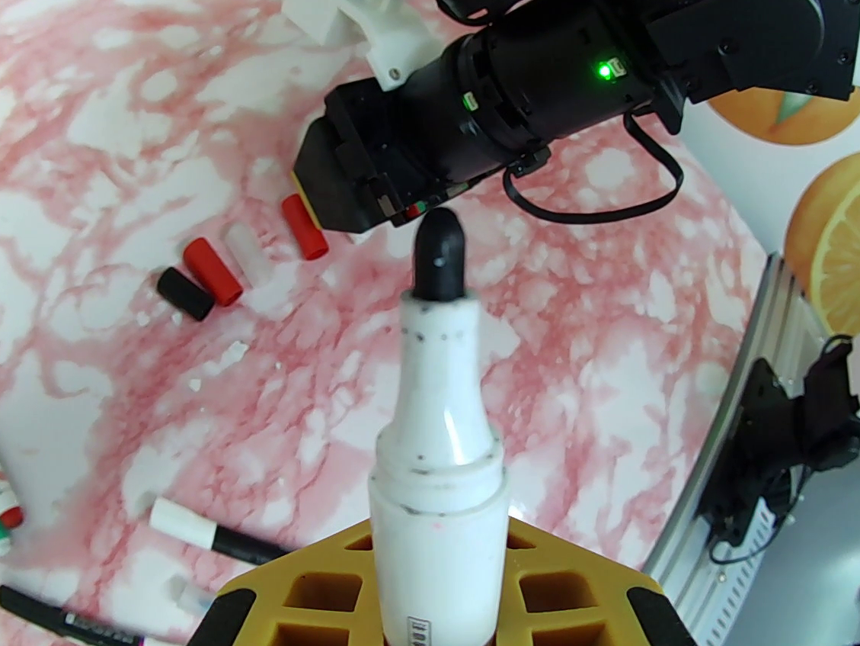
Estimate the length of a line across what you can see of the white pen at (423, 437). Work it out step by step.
True span ≈ 1.2 cm
Opposite edges: (378, 437), (497, 437)
Apparent span = 497 − 378 = 119 px
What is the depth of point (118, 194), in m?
0.255
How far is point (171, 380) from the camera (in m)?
0.230
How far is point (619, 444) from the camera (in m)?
0.330
